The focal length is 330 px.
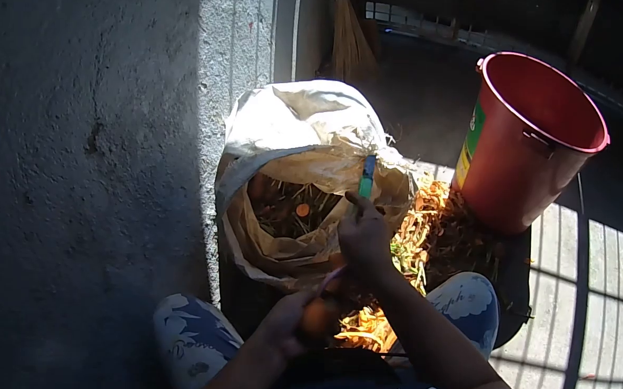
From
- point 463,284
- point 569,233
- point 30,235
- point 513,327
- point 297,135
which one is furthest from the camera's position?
point 569,233

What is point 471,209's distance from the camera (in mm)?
1030

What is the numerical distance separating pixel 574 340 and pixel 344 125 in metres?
1.10

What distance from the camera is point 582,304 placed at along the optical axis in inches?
33.84

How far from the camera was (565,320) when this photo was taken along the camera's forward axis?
0.83 meters

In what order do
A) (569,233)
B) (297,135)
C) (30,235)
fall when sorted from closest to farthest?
(30,235) < (297,135) < (569,233)

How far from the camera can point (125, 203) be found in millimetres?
511

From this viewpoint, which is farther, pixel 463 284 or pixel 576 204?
pixel 576 204

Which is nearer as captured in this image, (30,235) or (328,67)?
(30,235)

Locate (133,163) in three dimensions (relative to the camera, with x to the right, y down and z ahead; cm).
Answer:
(-32.1, -6.7, 52.5)

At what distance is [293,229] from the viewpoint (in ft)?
2.61

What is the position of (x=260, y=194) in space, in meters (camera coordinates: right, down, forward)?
(-0.135, -0.001, 0.859)

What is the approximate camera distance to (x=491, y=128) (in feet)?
2.58

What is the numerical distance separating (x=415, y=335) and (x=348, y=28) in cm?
157.2

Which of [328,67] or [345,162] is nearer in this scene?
[345,162]

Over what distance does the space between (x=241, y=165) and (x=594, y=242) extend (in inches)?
56.33

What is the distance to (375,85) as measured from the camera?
1.62 metres

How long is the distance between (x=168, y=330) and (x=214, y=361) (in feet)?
0.32

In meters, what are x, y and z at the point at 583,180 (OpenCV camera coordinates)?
(1.317, -0.140, 1.162)

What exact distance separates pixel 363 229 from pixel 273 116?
44.8cm

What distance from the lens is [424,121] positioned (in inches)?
57.46

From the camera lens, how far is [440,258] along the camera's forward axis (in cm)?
101.2

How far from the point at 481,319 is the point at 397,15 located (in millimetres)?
1995
